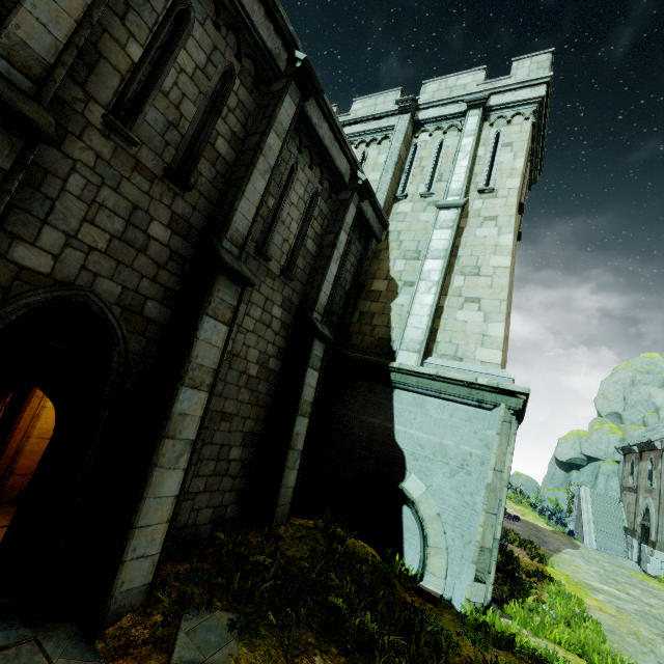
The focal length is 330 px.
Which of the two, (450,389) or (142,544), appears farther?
(450,389)

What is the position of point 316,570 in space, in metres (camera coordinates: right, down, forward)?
(-0.28, 4.37, 6.09)

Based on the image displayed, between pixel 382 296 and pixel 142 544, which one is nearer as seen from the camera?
pixel 142 544

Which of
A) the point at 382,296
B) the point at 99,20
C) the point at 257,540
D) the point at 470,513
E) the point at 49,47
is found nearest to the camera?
the point at 49,47

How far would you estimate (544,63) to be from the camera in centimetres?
1121

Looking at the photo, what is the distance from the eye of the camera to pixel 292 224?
26.3 ft

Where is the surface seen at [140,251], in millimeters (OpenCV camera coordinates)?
(-2908, -1221, 5043)

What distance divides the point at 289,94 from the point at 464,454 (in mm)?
8804

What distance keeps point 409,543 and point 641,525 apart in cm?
2328

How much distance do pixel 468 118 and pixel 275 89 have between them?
825 cm

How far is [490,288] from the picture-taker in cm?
939

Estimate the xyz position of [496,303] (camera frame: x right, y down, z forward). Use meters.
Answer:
(4.53, -0.79, 9.15)

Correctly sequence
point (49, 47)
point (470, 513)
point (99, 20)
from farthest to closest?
1. point (470, 513)
2. point (99, 20)
3. point (49, 47)

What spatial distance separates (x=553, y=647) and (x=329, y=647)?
17.0 feet

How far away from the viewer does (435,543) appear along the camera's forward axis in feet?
24.8

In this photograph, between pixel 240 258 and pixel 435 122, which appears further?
pixel 435 122

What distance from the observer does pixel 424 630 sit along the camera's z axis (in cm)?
518

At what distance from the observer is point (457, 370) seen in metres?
8.55

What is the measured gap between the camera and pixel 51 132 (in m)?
3.34

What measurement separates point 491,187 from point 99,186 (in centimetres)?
1060

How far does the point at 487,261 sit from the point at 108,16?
949cm

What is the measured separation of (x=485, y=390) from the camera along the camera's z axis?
7.96m

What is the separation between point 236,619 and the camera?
15.0 ft
